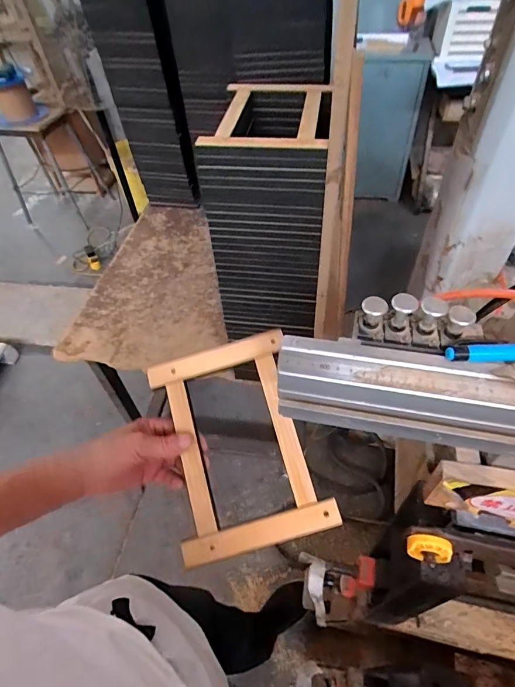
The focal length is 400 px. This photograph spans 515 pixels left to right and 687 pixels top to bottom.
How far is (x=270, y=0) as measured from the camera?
873 millimetres

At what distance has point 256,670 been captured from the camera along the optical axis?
3.918 feet

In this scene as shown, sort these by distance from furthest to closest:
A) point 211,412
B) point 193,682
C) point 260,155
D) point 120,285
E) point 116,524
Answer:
point 211,412 → point 116,524 → point 120,285 → point 260,155 → point 193,682

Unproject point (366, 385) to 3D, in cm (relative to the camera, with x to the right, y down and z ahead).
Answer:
(8.5, 3.3, 31.1)

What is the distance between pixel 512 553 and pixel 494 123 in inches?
25.96

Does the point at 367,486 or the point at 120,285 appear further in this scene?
the point at 367,486

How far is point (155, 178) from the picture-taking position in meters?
1.624

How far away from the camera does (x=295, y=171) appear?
55.9 cm

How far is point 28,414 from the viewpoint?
6.510ft

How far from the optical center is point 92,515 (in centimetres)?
151.7

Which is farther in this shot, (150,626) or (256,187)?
(256,187)

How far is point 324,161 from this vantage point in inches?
21.43

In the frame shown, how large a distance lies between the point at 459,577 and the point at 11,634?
0.489 metres

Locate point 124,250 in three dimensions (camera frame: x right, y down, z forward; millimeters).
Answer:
(-477, -334, 1439)

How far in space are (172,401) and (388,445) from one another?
131.0cm

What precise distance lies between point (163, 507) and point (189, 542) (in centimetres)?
113.2

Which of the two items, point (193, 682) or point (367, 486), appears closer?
point (193, 682)

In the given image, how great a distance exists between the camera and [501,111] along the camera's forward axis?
0.658 m

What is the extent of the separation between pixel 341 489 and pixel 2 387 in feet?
5.876

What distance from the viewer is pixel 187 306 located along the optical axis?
4.001 ft

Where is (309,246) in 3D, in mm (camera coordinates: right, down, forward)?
(86, -160, 661)

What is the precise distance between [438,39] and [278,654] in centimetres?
297.6

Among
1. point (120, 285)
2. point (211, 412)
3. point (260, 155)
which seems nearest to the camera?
point (260, 155)
